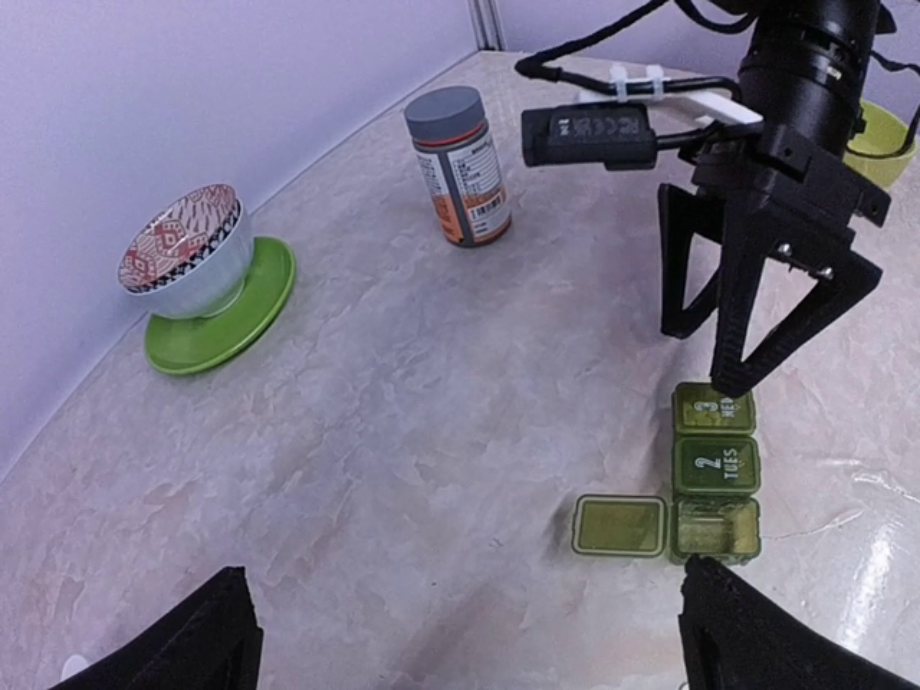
**Question:** Compared to the patterned bowl @ (180, 233), is the green plate @ (190, 345) down or up on screen?
**Answer:** down

**Question:** How should the gripper move laterally to line up with the patterned bowl @ (180, 233): to the right or to the left?
**Answer:** left

**Question:** In this photo, is the gripper on the right or the left side of the green plate @ (190, 345)?
**Answer:** right

